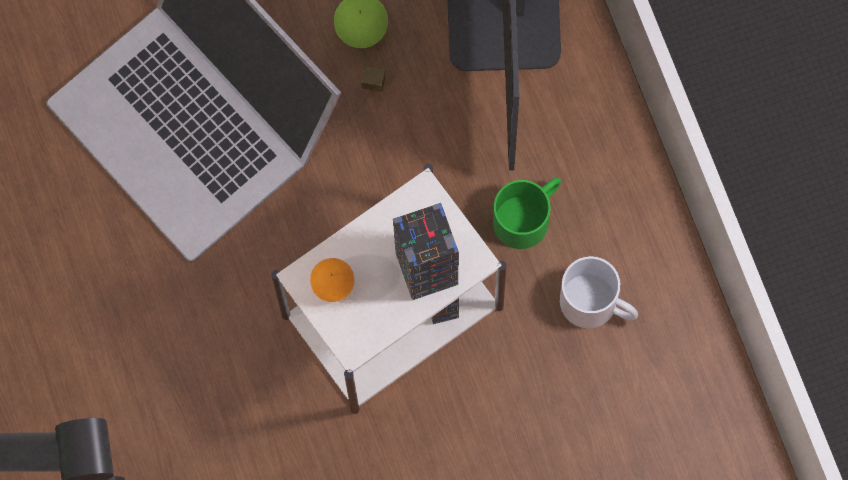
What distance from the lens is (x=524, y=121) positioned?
4.494m

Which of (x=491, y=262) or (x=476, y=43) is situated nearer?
(x=491, y=262)

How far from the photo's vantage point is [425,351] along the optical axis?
4396mm

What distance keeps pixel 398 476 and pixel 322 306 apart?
34.3 cm

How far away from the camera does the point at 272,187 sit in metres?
4.460

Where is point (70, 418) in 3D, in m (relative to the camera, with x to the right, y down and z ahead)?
(-0.523, 0.264, 4.390)

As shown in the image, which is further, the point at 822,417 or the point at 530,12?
the point at 822,417

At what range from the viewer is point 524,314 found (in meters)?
4.421

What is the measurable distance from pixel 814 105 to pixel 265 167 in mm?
1263

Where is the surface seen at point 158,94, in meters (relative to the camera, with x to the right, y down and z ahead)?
(-0.402, -0.220, 4.497)

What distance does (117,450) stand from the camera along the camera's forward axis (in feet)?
14.360

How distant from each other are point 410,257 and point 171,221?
60.0 cm

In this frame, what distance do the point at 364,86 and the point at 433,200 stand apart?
365mm

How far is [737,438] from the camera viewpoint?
14.342ft

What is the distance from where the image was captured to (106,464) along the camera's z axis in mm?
3744

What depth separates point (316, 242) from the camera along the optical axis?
14.603ft

